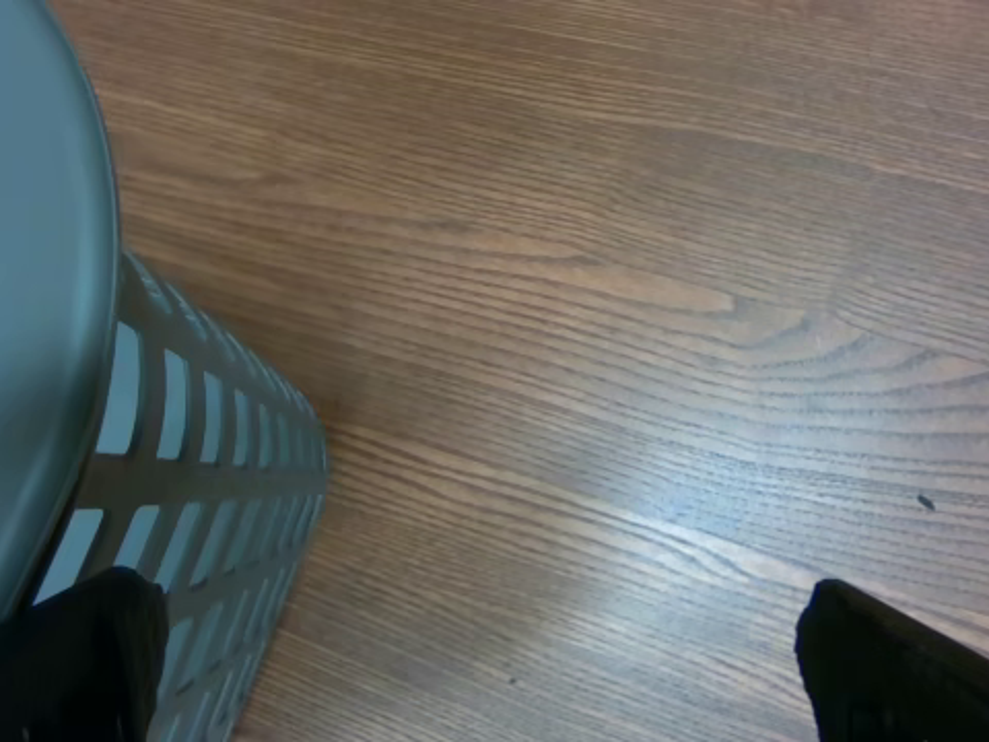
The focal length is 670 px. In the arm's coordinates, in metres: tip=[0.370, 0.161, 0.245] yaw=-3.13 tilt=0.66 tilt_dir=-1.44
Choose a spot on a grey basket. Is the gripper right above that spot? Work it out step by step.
Grey basket: pixel (36, 392)
Spot straight below the gripper: (517, 535)
Offset right in the image ≈ -0.050 m
Offset up in the image ≈ 0.027 m
Image right, in the arm's axes = (cos(yaw), sin(yaw)) = (cos(-3.13), sin(-3.13)) = (-1.000, -0.012)
Image up, in the arm's axes = (-sin(yaw), cos(yaw)) = (0.012, -1.000)
Move = offset right × image right + offset up × image up = -0.050 × (-1.000, -0.012) + 0.027 × (0.012, -1.000) = (0.050, -0.026) m
New position = tip + move = (0.370, 0.161) + (0.050, -0.026) = (0.420, 0.135) m
Distance to move = √(0.050² + (-0.026)²) = 0.056 m
Lined up (within 0.02 m)? 0.056 ≥ 0.02, so no
